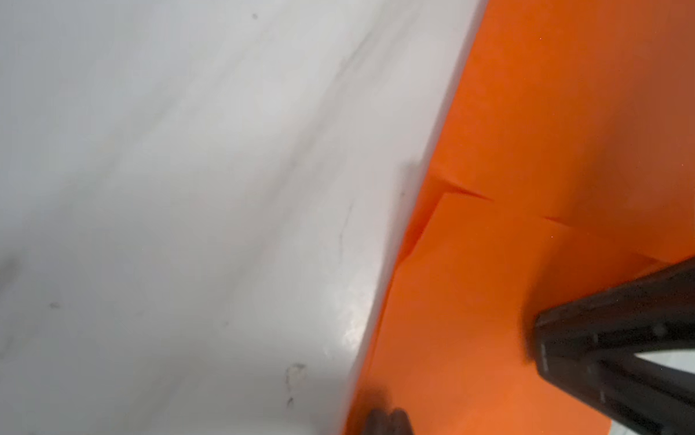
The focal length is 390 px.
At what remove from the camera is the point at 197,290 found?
0.081 meters

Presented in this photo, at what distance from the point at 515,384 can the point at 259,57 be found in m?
0.105

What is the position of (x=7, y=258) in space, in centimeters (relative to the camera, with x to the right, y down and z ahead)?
(-5.7, 0.6, 7.2)

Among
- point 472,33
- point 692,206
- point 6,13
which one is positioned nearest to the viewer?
point 6,13

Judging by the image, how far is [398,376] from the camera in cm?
9.8

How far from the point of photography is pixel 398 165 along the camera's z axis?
8.9cm

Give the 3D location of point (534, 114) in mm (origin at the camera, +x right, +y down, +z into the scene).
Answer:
(50, -25, 98)

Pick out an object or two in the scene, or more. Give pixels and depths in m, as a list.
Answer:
- paper [588, 54]: 0.100 m

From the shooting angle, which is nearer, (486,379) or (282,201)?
(282,201)

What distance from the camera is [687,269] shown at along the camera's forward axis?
8.2 cm

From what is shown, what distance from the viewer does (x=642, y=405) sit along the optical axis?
0.290ft

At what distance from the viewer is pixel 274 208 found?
83 mm

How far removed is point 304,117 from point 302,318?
0.041 m

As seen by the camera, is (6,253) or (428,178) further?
(428,178)

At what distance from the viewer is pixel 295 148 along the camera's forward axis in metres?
0.082

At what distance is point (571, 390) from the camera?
0.100 metres

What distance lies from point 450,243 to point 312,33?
0.055m

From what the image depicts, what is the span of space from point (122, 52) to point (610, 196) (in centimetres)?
12.6
